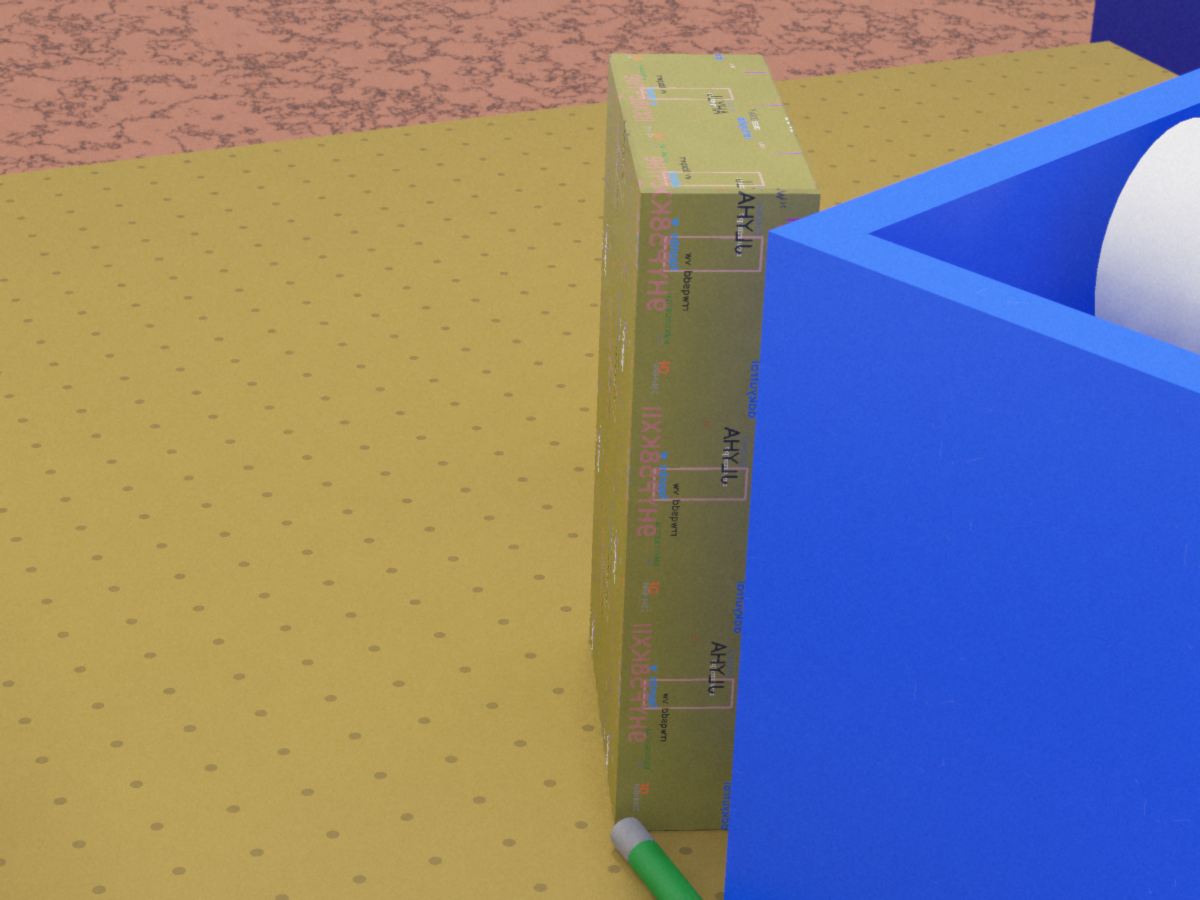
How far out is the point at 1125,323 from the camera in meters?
0.516

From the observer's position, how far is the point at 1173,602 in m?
0.434

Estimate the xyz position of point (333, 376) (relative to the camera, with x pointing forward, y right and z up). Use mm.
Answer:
(809, -88, 24)

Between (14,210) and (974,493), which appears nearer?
(974,493)

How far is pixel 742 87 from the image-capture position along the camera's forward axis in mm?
573

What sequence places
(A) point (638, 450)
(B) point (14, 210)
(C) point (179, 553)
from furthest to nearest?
(B) point (14, 210), (C) point (179, 553), (A) point (638, 450)

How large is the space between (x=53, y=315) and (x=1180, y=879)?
508 mm

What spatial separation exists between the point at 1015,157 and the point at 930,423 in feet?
0.276

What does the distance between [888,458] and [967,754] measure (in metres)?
0.062

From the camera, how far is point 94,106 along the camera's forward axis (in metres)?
3.671

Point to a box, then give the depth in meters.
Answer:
(681, 415), 0.536 meters

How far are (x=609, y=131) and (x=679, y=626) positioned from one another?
0.404 ft

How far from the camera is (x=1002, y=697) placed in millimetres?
471

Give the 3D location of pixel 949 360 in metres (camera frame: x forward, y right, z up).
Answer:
(0.454, 0.065, 0.017)

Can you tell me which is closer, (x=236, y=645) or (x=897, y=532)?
(x=897, y=532)

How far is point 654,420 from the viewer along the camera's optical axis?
53.7 cm

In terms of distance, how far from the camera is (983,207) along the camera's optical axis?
1.653ft

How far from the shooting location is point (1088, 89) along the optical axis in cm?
110.0
